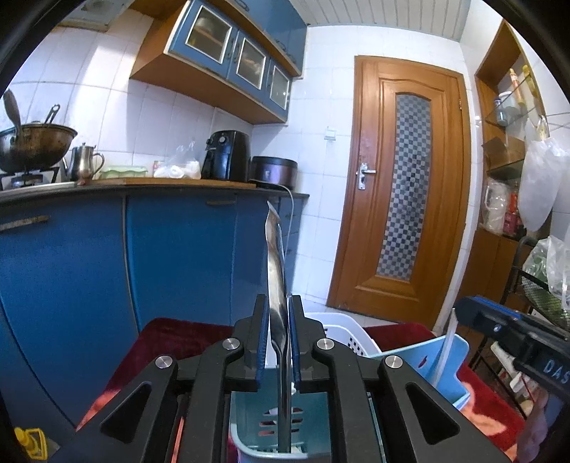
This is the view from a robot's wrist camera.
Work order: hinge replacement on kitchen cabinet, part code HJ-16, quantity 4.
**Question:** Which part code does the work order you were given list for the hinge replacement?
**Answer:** HJ-16

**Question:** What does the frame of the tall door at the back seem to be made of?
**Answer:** Brown wood

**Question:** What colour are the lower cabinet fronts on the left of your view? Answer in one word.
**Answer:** Blue

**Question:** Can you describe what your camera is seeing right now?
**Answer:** A tiled kitchen with cabinets, a tall door and a pan on the left, seen past a black gripper and light blue and white containers holding upright utensils in the foreground.

**Question:** What's the distance from my viewpoint to the basket seen at (417, 360) in centimetres?
**Answer:** 14.0cm

